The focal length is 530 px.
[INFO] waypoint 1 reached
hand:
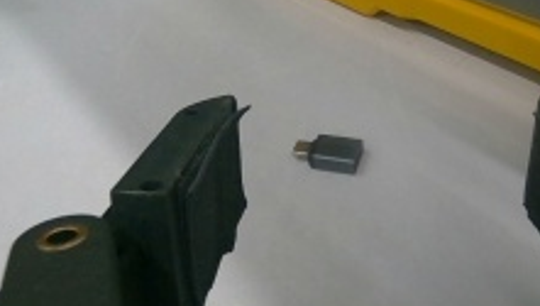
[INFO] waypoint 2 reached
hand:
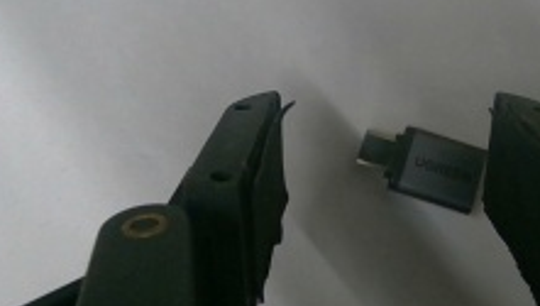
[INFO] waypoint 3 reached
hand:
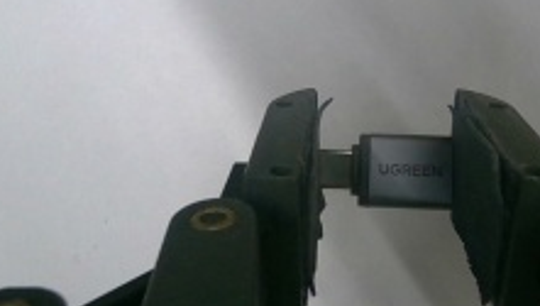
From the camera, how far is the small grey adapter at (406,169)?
0.088 m

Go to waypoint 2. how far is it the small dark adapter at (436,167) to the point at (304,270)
0.037 m

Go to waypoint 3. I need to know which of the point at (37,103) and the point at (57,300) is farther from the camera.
the point at (37,103)

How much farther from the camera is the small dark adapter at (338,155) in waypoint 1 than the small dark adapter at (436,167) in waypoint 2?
0.091 m

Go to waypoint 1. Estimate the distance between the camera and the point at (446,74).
0.238 m

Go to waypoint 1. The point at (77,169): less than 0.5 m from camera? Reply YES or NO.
YES

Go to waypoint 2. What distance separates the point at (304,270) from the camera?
0.120 m

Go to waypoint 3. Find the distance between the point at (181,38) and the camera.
0.168 m

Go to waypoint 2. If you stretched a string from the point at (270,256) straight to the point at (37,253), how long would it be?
0.069 m

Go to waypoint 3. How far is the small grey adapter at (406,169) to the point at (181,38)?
0.102 m

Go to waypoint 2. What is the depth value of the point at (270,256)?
0.088 m

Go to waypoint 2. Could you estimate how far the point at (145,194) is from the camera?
0.129 m

